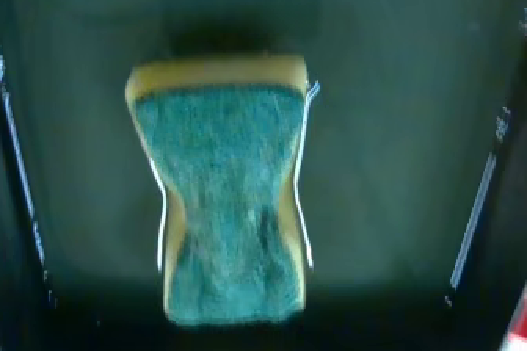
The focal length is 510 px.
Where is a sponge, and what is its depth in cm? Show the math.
Pixel: (223, 190)
Opposite edges: (219, 55), (234, 324)
Apparent size = sqrt((234 - 219)^2 + (324 - 55)^2) = 269 px
Real size: about 9.4 cm
Depth = focal length * real size / apparent size = 510 * 9.4 / 269 = 17.8 cm
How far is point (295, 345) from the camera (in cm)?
22.6
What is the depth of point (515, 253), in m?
0.184
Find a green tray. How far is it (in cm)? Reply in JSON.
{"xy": [380, 90], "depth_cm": 17.4}
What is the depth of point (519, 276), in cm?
18.2
